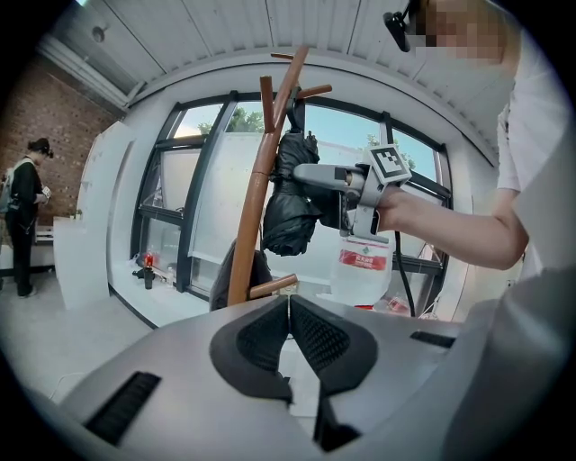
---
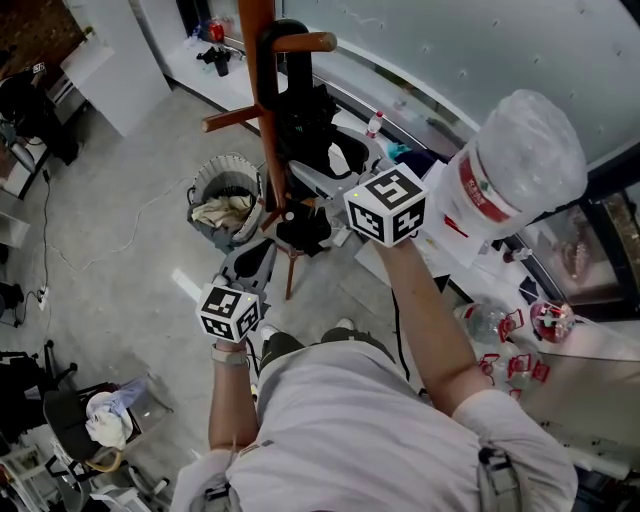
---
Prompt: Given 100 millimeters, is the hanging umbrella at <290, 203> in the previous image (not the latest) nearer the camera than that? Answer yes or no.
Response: no

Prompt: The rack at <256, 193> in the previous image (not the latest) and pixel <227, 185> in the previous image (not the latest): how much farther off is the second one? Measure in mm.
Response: The depth of pixel <227, 185> in the previous image (not the latest) minus the depth of the rack at <256, 193> in the previous image (not the latest) comes out to 914 millimeters.

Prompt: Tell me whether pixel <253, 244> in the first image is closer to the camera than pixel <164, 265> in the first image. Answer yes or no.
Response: yes

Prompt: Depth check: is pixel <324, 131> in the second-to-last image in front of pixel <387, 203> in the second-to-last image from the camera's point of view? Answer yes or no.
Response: no

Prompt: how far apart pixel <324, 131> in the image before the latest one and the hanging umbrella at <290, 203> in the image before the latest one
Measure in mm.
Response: Pixel <324, 131> in the image before the latest one and the hanging umbrella at <290, 203> in the image before the latest one sit about 1322 millimeters from each other.

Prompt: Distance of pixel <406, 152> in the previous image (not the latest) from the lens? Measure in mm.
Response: Pixel <406, 152> in the previous image (not the latest) lies at roughly 1077 millimeters from the camera.

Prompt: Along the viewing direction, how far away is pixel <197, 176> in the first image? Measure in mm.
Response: From the lens, pixel <197, 176> in the first image is about 1038 millimeters away.

